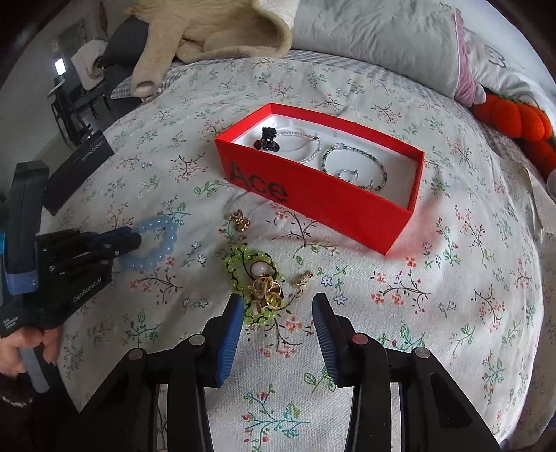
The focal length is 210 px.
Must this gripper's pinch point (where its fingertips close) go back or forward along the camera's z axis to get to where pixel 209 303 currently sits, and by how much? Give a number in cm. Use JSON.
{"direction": "forward", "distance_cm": 2.3}

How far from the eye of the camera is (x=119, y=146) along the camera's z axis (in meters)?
0.293

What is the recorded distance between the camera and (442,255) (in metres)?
0.161

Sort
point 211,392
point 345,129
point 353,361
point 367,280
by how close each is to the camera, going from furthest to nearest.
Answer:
1. point 345,129
2. point 367,280
3. point 211,392
4. point 353,361

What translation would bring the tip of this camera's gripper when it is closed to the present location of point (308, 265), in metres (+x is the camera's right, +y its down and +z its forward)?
(0.022, -0.021, 0.036)

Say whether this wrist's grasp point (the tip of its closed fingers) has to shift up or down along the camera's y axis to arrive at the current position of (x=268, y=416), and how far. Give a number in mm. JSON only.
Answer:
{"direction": "down", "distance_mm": 75}

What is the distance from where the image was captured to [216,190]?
0.217 meters

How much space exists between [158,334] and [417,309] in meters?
0.211

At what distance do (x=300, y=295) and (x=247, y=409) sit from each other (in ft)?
0.302

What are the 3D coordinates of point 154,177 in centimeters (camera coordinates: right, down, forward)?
(-15.9, -8.6, 23.2)

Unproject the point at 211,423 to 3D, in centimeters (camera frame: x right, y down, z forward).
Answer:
(-4.6, 12.1, 10.2)

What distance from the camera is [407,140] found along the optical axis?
275 mm

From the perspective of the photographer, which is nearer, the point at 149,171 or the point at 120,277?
the point at 120,277

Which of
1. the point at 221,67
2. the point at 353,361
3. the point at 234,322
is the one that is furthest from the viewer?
the point at 221,67

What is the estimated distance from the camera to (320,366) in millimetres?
128

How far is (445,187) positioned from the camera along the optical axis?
0.200 metres

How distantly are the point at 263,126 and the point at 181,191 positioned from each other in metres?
0.117

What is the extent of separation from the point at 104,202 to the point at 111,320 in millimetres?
171

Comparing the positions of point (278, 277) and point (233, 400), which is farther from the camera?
point (278, 277)

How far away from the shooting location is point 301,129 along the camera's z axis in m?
0.205

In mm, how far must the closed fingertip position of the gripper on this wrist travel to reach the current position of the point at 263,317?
24

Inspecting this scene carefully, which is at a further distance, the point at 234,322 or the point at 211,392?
the point at 211,392

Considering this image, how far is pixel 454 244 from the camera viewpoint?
0.553 ft

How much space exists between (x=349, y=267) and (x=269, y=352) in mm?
87

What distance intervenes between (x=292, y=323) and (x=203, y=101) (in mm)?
433

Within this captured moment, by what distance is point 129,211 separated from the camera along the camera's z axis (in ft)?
0.695

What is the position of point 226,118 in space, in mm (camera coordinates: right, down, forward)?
(-84, -202, 294)
